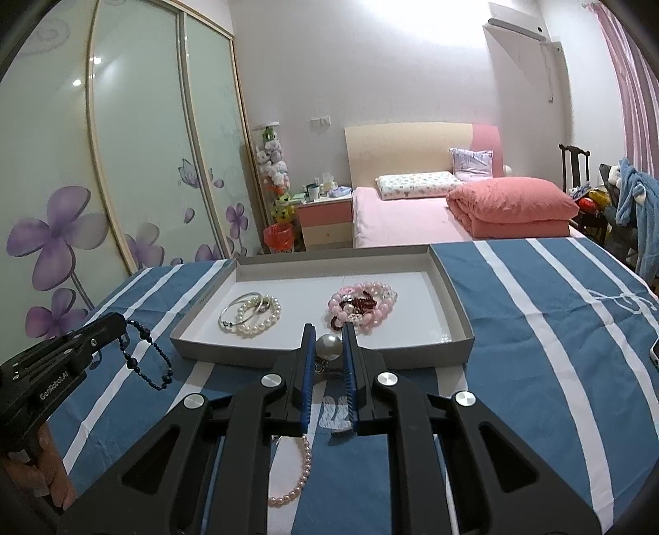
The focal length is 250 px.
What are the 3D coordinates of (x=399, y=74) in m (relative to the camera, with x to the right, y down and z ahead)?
(0.623, -1.703, 1.706)

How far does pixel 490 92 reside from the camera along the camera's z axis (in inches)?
63.83

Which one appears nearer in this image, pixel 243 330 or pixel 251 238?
pixel 243 330

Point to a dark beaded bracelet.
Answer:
(144, 357)

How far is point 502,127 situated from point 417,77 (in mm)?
955

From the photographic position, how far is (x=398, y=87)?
1.766 meters

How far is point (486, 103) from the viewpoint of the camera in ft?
5.526

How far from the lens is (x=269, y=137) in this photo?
192.4cm

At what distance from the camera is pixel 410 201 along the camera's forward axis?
1.715 meters

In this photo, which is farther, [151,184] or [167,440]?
[151,184]

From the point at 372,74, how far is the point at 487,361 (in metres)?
2.366

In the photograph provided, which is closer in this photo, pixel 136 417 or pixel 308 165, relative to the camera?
pixel 136 417

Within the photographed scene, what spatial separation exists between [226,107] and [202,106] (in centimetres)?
39.2

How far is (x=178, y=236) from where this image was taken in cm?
122.9

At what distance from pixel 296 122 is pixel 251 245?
118.3cm

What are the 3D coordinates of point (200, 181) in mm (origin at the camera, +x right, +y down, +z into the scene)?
(-832, -556, 1434)

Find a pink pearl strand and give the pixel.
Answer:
[299, 474]

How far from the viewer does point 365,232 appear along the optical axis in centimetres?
133.9

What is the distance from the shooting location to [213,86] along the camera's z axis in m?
1.450
